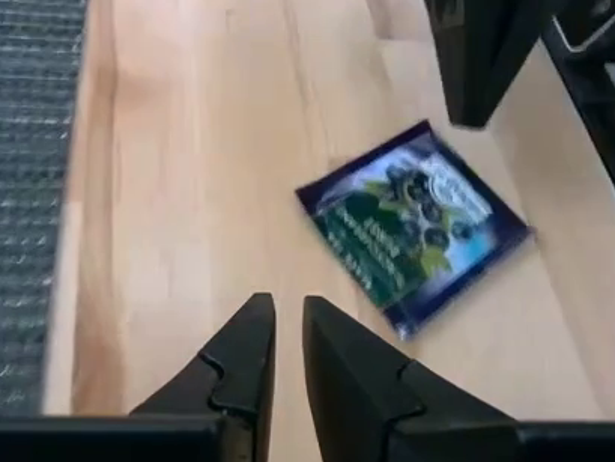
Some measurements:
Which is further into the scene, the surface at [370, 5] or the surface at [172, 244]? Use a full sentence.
From the camera's viewpoint, the farther of the surface at [370, 5] and the surface at [172, 244] is the surface at [370, 5].
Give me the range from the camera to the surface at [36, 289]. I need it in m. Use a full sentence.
The surface at [36, 289] is at a depth of 0.148 m.
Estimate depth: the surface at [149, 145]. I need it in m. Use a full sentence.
The distance between the lens and the surface at [149, 145] is 0.185 m.
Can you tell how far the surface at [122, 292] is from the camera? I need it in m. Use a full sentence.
The surface at [122, 292] is at a depth of 0.155 m.
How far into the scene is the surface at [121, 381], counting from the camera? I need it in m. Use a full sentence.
From where the picture was taken, the surface at [121, 381] is about 0.143 m away.
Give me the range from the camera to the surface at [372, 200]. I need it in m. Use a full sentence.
Looking through the camera, the surface at [372, 200] is about 0.190 m away.
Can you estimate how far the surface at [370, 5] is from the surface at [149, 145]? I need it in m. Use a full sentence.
The direct distance between the surface at [149, 145] and the surface at [370, 5] works out to 0.144 m.
